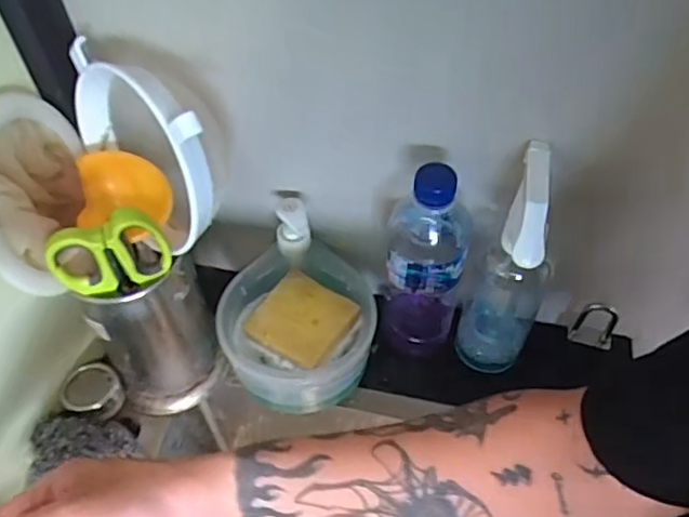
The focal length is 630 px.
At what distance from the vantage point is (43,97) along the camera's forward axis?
0.463 metres

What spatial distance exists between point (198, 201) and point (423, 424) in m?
0.212

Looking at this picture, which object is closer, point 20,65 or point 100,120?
point 20,65

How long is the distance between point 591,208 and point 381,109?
18.0 centimetres

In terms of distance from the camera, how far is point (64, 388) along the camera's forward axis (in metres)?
0.566

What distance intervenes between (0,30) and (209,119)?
14.8cm

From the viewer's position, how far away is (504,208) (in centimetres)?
52.4

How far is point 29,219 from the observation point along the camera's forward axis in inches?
16.46

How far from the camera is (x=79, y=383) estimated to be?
1.877 feet

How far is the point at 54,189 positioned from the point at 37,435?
0.211 metres

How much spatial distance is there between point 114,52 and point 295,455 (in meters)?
0.319

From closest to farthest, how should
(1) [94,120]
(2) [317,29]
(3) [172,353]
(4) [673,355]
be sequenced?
(4) [673,355] < (2) [317,29] < (1) [94,120] < (3) [172,353]

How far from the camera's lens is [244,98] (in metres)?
0.518

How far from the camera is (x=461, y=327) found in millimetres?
607

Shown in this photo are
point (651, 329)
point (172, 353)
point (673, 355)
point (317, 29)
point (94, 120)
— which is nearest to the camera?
point (673, 355)

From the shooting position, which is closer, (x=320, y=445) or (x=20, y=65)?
(x=320, y=445)

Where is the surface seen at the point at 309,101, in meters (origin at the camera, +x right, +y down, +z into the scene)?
(-0.027, -0.125, 0.500)

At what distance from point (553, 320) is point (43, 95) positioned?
50.7cm

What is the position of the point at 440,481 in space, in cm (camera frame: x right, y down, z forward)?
(5.8, 13.4, 38.0)

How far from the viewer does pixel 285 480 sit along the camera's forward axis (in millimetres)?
380

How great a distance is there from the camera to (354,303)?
57.1cm

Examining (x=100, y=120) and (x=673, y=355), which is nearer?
(x=673, y=355)

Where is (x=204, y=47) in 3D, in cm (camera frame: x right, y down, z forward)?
(-10.5, -15.9, 47.5)
